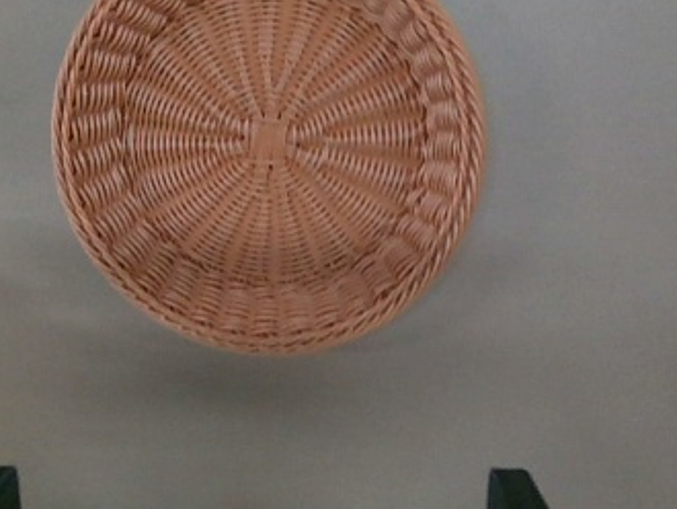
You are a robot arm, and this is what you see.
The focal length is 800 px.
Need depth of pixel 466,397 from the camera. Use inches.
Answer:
Approximately 25 in
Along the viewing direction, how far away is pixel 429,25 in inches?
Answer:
Approximately 20 in
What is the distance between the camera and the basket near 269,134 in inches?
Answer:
Approximately 23 in
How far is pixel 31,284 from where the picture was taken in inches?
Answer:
Approximately 24 in
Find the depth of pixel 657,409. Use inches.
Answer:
Approximately 25 in
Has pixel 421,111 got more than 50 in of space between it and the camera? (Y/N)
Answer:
N
